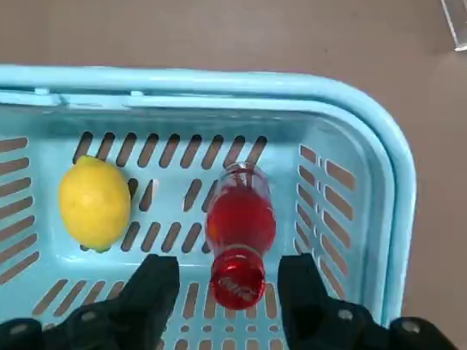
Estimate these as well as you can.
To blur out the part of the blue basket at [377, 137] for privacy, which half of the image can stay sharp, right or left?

Left.

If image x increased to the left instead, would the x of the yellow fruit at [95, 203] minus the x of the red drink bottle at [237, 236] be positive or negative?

Positive.

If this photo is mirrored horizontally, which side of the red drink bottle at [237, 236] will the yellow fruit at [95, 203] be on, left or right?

Right.

